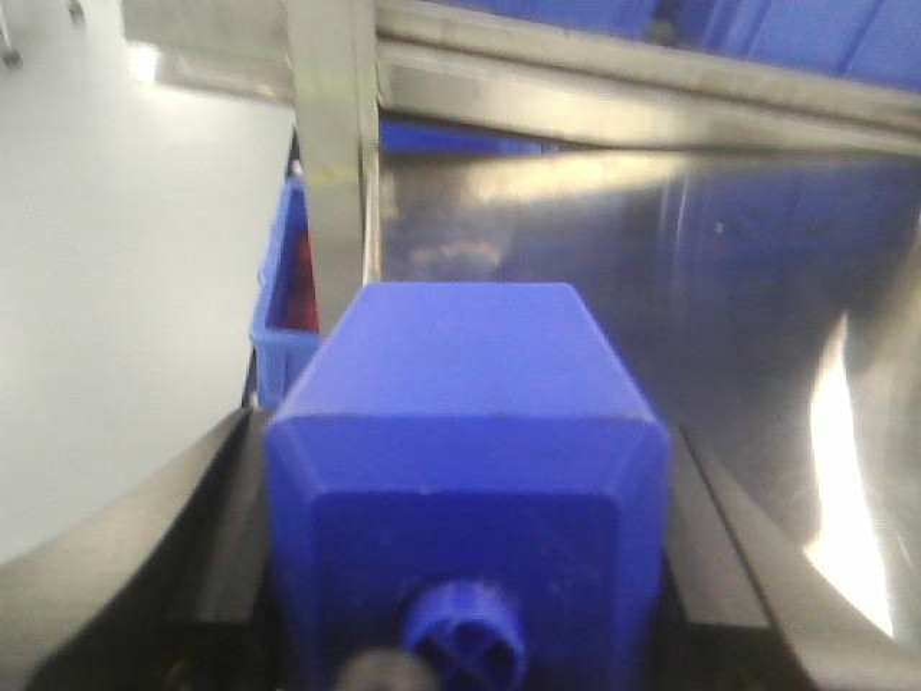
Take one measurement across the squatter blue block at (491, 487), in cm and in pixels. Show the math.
Physical size ≈ 4.2 cm
Edge pixels: (269, 487), (665, 487)
Size in the image = 665 - 269 = 396 px
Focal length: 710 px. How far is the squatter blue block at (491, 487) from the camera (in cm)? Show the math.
Distance from the camera = focal length × physical size / size in the image = 710 × 4.2 / 396 = 7.5 cm
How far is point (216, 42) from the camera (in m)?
0.55
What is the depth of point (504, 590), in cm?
7.4
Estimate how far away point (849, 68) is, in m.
0.65
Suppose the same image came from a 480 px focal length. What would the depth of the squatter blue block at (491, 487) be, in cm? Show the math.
Distance from the camera = focal length × physical size / size in the image = 480 × 4.2 / 396 = 5.1 cm
